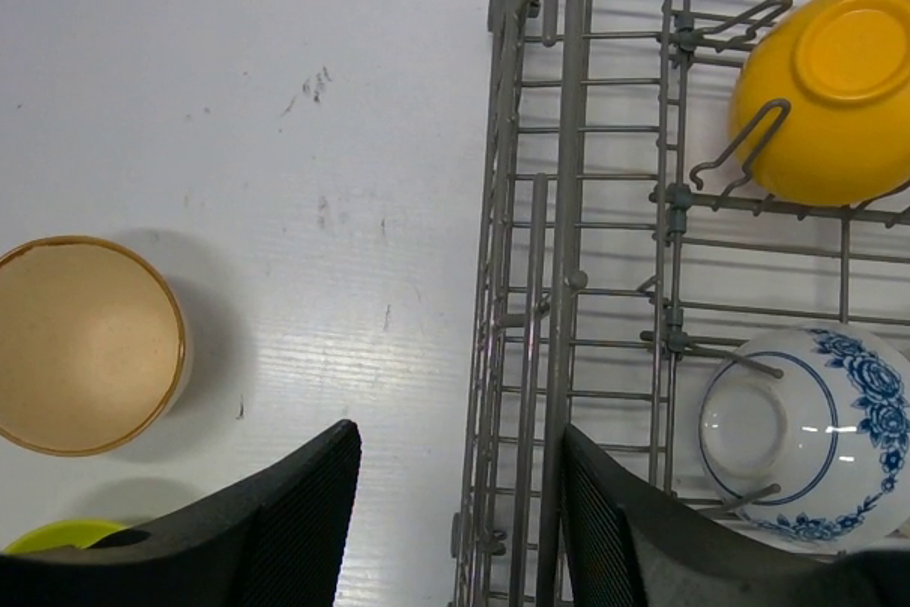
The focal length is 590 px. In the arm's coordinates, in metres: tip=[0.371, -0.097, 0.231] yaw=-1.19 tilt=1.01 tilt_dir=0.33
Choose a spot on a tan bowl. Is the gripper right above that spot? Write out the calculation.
Tan bowl: pixel (83, 344)
Where the gripper would land: (439, 437)
Error right in the picture ≈ -0.212 m
Error up in the picture ≈ 0.051 m
Picture right, in the arm's axes = (cos(yaw), sin(yaw)) = (cos(-1.19), sin(-1.19)) = (0.372, -0.928)
Picture up, in the arm's axes = (-sin(yaw), cos(yaw)) = (0.928, 0.372)
Move = error right × picture right + error up × picture up = -0.212 × (0.372, -0.928) + 0.051 × (0.928, 0.372) = (-0.032, 0.216) m
New position = tip + move = (0.371, -0.097) + (-0.032, 0.216) = (0.339, 0.119) m
Length of the move = √((-0.032)² + 0.216²) = 0.218 m
Lined up (within 0.02 m)? 0.218 ≥ 0.02, so no
